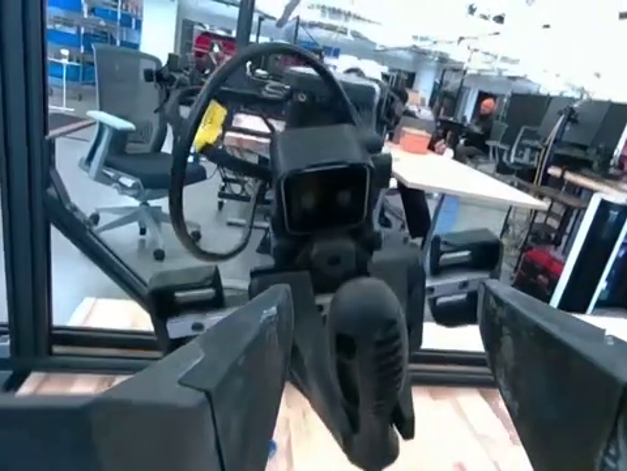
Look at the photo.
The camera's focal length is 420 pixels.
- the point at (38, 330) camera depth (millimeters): 530
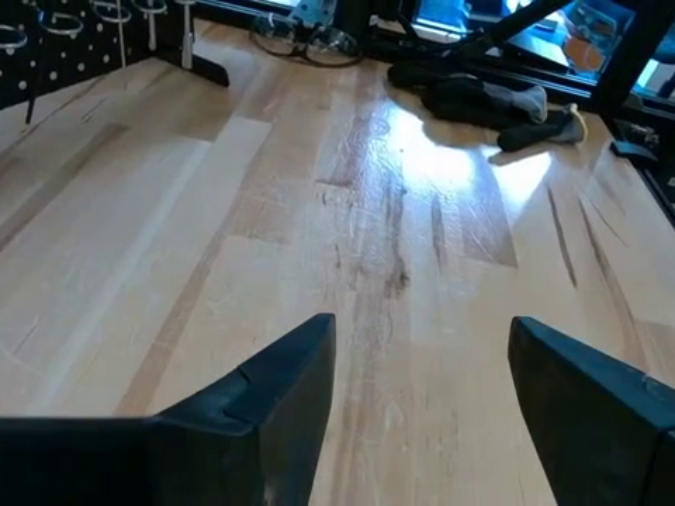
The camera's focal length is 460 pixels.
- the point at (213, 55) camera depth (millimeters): 528
